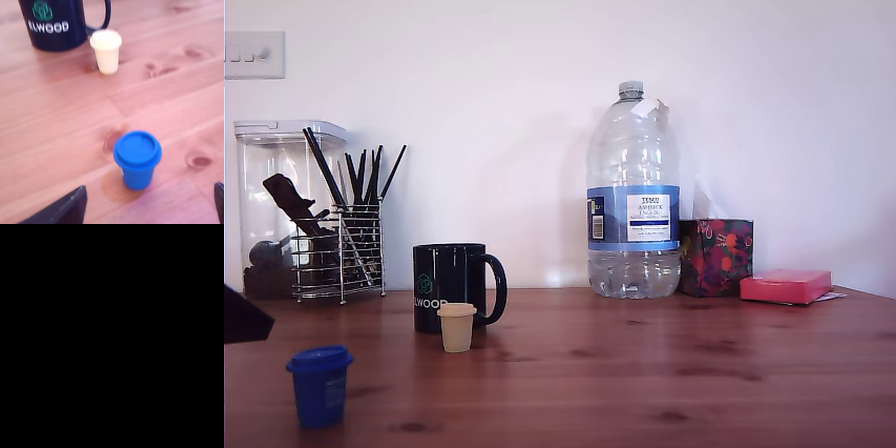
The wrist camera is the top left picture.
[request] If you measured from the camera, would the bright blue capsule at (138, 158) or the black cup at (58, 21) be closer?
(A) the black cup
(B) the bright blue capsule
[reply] B
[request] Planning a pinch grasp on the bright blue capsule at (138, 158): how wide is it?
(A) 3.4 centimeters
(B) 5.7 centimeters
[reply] A
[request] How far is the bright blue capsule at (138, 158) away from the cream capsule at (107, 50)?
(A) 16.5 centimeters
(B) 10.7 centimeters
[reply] A
